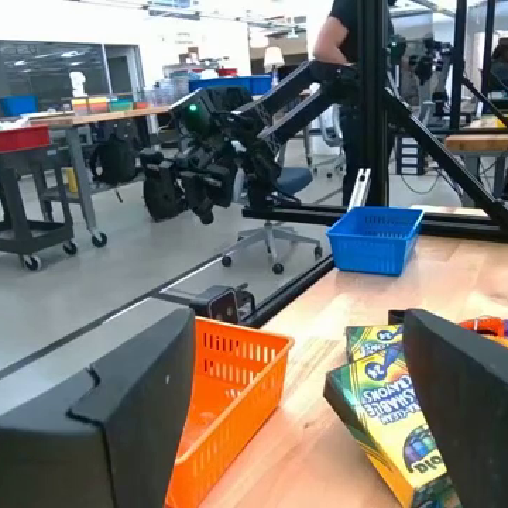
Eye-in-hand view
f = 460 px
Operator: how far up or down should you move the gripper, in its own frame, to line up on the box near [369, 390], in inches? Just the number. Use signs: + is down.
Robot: 5.9
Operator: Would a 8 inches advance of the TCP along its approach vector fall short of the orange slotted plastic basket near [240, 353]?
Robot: Yes
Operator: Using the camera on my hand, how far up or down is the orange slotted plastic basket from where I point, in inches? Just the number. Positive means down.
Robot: 6.6
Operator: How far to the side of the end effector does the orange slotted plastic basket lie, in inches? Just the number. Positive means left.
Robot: 1.2
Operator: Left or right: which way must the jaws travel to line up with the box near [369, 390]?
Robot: right
